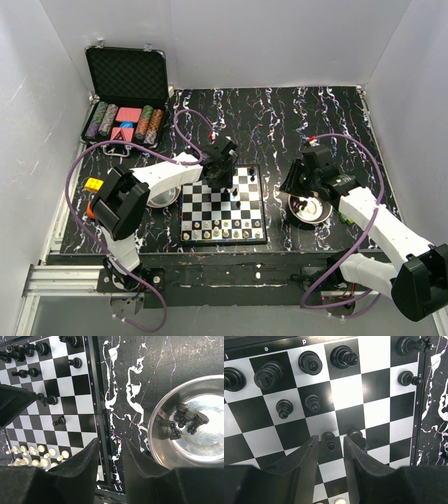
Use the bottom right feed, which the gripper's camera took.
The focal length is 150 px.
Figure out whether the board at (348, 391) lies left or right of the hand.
right
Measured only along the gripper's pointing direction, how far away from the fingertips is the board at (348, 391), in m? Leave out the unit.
0.039
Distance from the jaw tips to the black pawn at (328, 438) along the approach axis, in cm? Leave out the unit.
0.8
